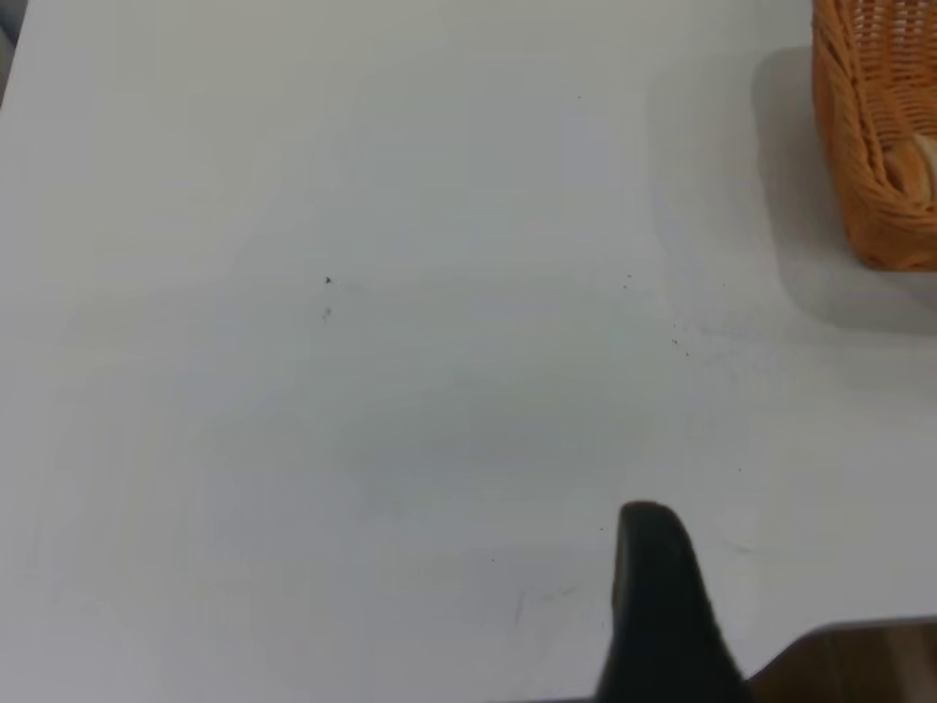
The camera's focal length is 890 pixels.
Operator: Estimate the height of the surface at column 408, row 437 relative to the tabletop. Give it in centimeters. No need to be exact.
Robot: 0 cm.
